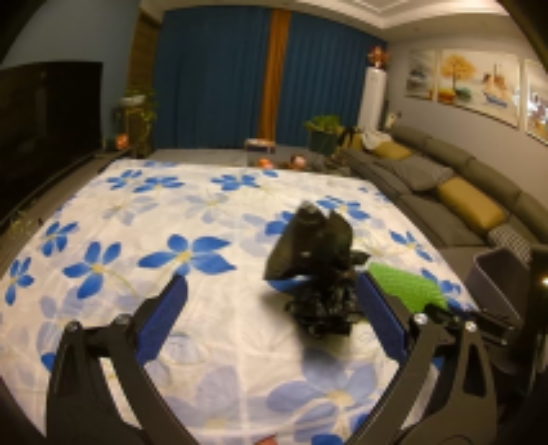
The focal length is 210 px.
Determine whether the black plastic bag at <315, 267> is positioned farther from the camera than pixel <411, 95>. no
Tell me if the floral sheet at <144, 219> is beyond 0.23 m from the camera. yes
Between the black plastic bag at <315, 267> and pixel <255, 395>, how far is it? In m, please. 0.13
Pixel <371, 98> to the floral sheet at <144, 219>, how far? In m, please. 3.40
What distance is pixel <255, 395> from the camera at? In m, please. 0.12
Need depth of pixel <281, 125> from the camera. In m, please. 3.04
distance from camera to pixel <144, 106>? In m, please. 1.65
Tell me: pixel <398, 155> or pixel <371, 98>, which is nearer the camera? pixel <398, 155>
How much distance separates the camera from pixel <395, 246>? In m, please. 0.31
